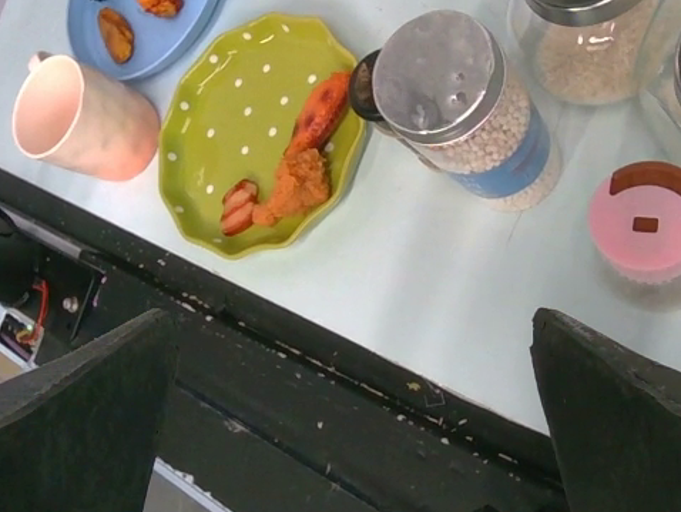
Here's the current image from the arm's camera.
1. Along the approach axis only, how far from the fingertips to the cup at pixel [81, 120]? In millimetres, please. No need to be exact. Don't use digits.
two hundred ninety-eight millimetres
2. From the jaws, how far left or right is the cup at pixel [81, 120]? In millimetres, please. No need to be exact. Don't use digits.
left by two hundred fourteen millimetres
